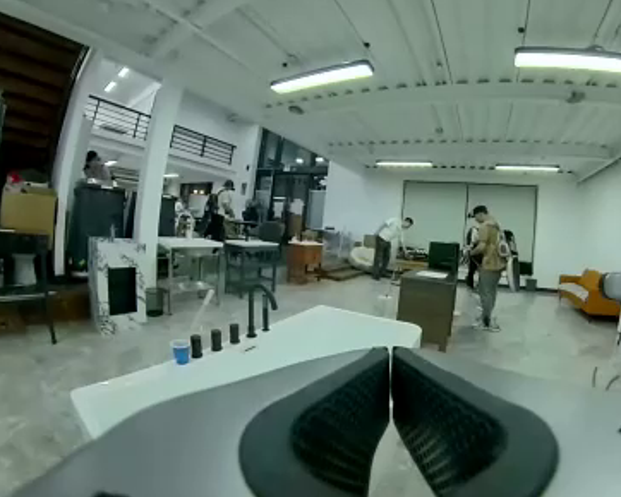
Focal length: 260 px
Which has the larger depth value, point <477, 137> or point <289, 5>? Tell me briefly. My answer is point <477, 137>.
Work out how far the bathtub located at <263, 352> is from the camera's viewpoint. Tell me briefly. About 3.8 ft from the camera.
